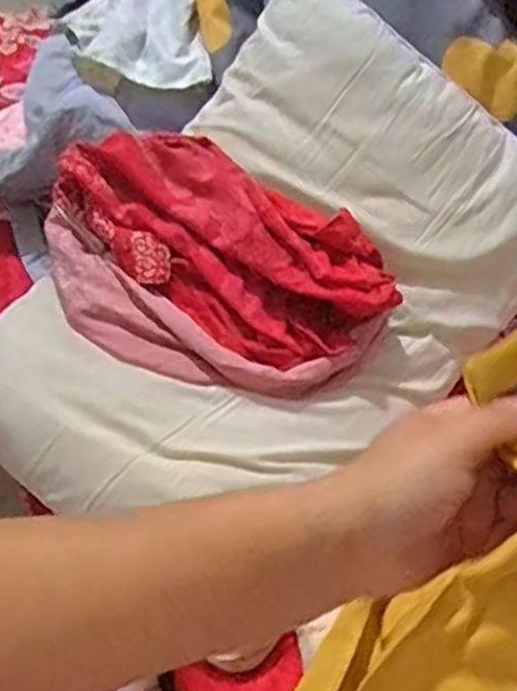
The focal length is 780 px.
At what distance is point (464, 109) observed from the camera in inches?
32.27

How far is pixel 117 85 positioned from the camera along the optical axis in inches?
36.35

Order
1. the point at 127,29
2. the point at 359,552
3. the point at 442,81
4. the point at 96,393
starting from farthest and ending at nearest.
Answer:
the point at 127,29 → the point at 442,81 → the point at 96,393 → the point at 359,552

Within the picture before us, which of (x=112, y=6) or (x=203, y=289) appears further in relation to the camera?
(x=112, y=6)

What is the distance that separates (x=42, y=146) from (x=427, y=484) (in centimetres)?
74.3

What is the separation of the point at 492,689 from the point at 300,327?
443 mm

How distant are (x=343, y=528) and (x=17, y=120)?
0.863 meters

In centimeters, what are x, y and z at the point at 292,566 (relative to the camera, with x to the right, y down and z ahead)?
(1.5, 9.7, 34.5)

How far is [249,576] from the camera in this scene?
348 mm

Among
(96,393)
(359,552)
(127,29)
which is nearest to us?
(359,552)

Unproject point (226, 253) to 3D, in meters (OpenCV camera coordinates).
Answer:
(-0.031, -0.088, 0.750)

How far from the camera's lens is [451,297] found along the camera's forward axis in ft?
2.659

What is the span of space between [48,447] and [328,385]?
26.7cm

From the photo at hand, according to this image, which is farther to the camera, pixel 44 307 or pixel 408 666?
pixel 44 307

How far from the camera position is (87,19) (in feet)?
3.336

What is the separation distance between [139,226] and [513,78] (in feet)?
1.485

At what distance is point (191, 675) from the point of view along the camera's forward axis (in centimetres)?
63.5

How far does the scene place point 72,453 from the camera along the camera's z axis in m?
0.700

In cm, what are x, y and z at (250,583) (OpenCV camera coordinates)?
(-0.4, 10.7, 35.0)

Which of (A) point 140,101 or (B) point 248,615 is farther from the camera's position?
(A) point 140,101

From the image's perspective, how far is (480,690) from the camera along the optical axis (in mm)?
339

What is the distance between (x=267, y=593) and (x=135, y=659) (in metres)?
0.074

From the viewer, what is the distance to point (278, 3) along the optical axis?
833 millimetres
